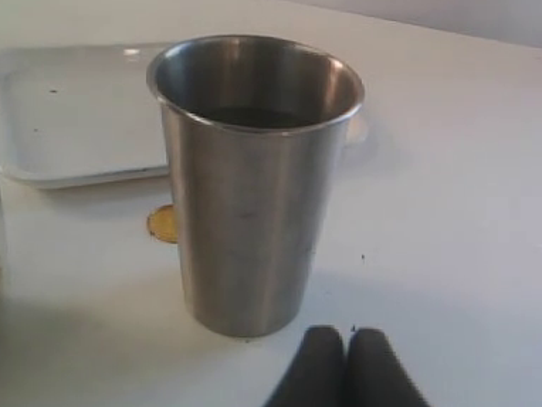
**Question:** please estimate depth for the spot at (317,236)
Give it in cm. Number only.
**Answer:** 32.4

**Question:** How far off is the spot at (192,265) from whoever took this picture in cm? Number only.
**Answer:** 32.5

**Question:** From this vantage point, how far off is the tumbler seen at (258,185) in cm? Number only.
**Answer:** 27.0

**Question:** How much distance separates the camera from the spot at (104,189) in cm? Number only.
**Answer:** 44.6

**Question:** Estimate how far from the lens the spot at (395,292) is. Give it in cm. Number only.
**Answer:** 37.9

**Question:** what is distance of the spot at (443,206) to the camera
Give it in cm. Number only.
**Answer:** 45.3

